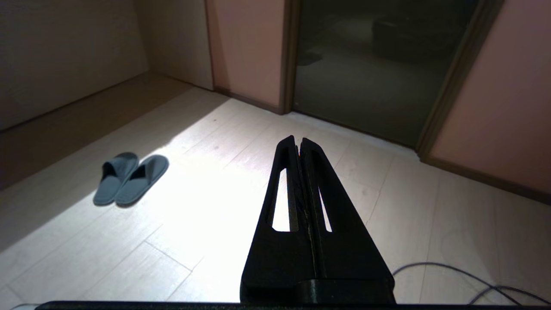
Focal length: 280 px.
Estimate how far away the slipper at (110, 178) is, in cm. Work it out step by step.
Real size: about 25.0 cm
Endpoints: (94, 203), (129, 152)
Size in pixels = sqrt((129 - 94)^2 + (203 - 152)^2) = 62 px
Depth = focal length * real size / size in pixels = 280 * 25.0 / 62 = 112.9 cm
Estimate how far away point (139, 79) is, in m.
1.71
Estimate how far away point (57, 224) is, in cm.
90.9
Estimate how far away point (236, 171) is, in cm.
114.7
